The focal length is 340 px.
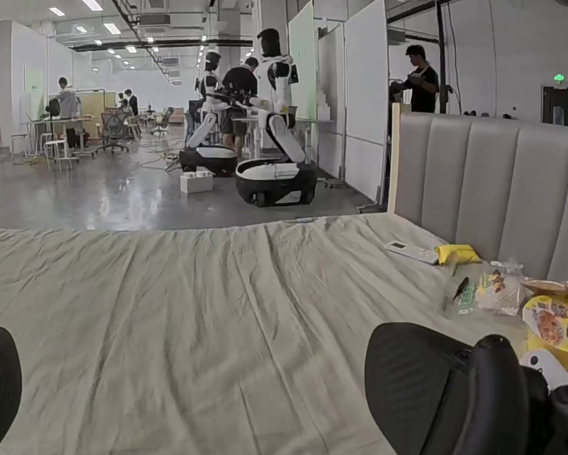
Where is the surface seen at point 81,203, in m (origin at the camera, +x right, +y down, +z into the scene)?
(-1.981, -0.192, 2.896)

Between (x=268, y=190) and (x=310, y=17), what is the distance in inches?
87.71

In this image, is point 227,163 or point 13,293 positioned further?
point 227,163

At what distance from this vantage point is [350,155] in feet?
11.240

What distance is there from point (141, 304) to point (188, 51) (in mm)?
7191

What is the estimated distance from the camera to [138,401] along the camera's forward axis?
372 mm

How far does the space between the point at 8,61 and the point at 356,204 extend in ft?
22.337

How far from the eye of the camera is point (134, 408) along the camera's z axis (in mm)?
360

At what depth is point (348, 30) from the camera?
3054 millimetres

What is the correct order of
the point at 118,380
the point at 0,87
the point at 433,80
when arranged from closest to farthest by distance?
1. the point at 118,380
2. the point at 433,80
3. the point at 0,87

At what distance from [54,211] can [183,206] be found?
1268 millimetres

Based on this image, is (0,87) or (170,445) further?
(0,87)

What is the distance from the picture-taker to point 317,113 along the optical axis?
364.2 centimetres

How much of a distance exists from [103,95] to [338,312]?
22.482 feet

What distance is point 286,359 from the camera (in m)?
0.494

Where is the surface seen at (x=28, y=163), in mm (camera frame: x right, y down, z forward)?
(-4280, -979, 4435)

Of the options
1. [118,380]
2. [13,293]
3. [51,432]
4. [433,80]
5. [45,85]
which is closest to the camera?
[51,432]

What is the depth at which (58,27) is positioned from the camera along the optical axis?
543.1cm

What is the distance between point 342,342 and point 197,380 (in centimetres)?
23.4

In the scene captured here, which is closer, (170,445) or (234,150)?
(170,445)

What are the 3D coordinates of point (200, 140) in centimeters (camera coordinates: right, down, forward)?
(-100.6, -106.2, 390.3)

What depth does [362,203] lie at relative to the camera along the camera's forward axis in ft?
9.979

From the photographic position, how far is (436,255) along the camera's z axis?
0.819 meters
